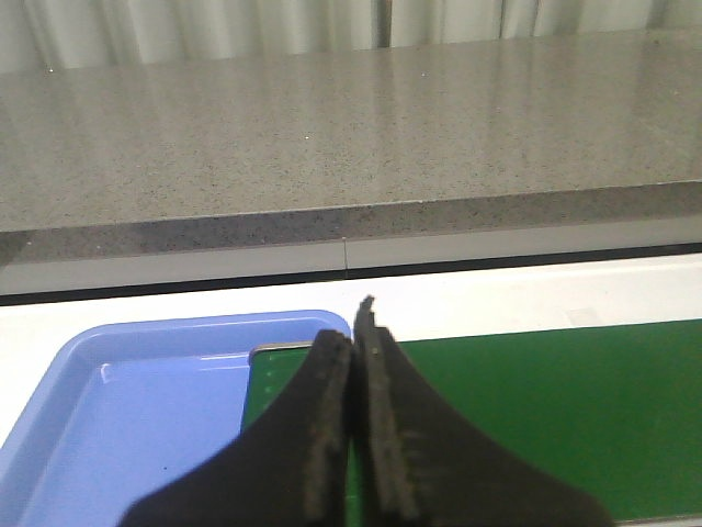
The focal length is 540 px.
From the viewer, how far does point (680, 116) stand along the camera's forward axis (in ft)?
2.275

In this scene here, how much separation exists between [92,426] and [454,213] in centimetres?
39.1

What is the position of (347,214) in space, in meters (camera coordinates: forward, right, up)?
(0.562, -0.005, 0.026)

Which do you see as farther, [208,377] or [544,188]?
[544,188]

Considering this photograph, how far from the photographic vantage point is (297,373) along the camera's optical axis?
0.095 metres

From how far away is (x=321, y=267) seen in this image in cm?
60.8

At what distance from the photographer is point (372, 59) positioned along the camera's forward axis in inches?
40.38

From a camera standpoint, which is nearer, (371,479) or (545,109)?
(371,479)

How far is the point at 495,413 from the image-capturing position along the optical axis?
36.1 cm

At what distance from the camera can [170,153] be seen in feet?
2.284

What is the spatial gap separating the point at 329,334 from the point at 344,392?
19 millimetres

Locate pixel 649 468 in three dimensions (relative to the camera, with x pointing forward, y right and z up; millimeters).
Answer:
(320, 176, -135)

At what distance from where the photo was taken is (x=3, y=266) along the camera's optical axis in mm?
578

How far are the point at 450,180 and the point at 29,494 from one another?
47.0cm

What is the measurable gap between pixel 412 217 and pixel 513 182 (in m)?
0.117

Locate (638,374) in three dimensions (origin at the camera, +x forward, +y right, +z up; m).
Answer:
(0.381, 0.201, -0.095)

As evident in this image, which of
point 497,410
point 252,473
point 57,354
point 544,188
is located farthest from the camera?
point 544,188

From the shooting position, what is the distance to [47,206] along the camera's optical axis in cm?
58.8

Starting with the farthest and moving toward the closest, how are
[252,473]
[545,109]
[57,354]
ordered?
[545,109]
[57,354]
[252,473]

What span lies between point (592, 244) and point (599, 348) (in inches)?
8.96

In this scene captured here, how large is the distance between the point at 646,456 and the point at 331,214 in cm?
34.4

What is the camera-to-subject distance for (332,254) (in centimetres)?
59.8
